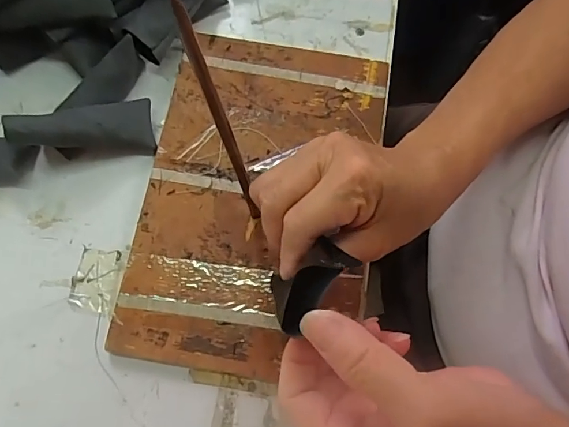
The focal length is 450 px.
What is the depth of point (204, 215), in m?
0.35
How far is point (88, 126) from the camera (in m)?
0.34
